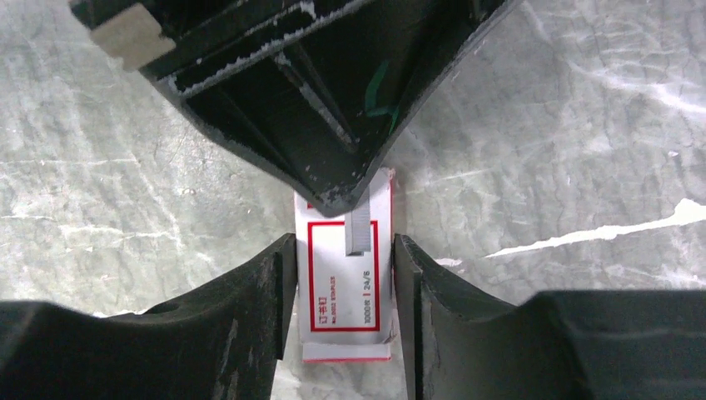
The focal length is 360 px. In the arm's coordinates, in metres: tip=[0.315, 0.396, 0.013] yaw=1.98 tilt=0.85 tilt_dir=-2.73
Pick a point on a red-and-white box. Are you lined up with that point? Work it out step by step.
Red-and-white box: at (344, 281)
Where the gripper would land if it went straight down: (345, 243)
Gap right in the image ≈ 0.000 m
Gap up in the image ≈ -0.013 m
Image right, in the arm's axes = (cos(yaw), sin(yaw)) = (cos(1.98), sin(1.98)) = (-0.398, 0.917)
Image up, in the arm's axes = (-sin(yaw), cos(yaw)) = (-0.917, -0.398)
Move = gap right × image right + gap up × image up = 0.000 × (-0.398, 0.917) + (-0.013) × (-0.917, -0.398) = (0.012, 0.005) m
New position = tip + move = (0.315, 0.396) + (0.012, 0.005) = (0.327, 0.401) m
Distance to move = √(0.012² + 0.005²) = 0.013 m
Lined up (within 0.02 m)? 0.013 < 0.02, so yes
